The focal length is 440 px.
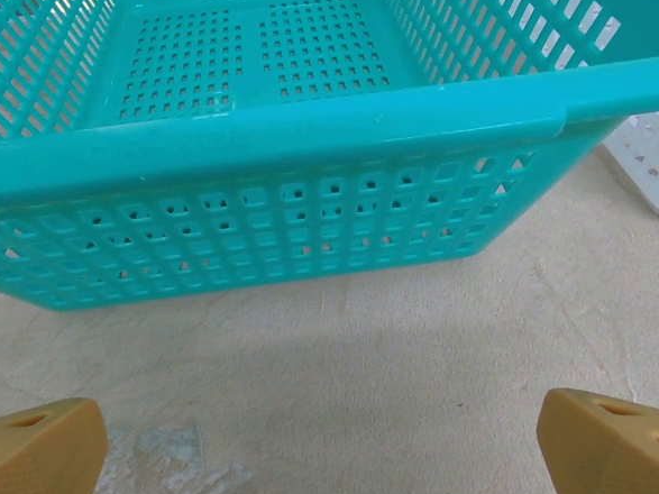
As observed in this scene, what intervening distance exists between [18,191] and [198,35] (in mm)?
278

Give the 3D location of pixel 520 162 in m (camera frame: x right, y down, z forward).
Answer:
(0.054, -0.024, 0.125)

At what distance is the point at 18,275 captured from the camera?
0.458ft

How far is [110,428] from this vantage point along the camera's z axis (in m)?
0.152

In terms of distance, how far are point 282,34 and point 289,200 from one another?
239 mm

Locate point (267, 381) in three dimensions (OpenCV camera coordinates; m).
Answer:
(-0.023, 0.050, 0.161)

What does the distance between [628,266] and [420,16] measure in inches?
7.08

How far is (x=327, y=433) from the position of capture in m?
0.150

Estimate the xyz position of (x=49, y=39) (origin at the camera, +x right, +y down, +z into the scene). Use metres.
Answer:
(-0.158, -0.117, 0.241)

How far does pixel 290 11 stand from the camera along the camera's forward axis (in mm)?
331

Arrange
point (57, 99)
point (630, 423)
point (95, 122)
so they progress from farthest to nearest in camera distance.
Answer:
point (95, 122)
point (57, 99)
point (630, 423)

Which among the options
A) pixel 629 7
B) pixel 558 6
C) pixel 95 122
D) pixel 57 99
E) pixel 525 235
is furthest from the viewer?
pixel 95 122

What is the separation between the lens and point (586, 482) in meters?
0.080

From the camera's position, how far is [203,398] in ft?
0.519

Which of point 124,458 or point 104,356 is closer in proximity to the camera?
point 124,458

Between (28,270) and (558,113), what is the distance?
15.3cm

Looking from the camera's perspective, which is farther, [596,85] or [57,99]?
[57,99]

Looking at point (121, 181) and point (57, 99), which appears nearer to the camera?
point (121, 181)

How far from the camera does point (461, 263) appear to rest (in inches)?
7.52

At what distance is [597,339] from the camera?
0.168 meters

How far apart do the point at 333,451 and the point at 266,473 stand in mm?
23

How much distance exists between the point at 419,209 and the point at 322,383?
0.238 ft

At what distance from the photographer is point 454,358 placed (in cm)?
16.5
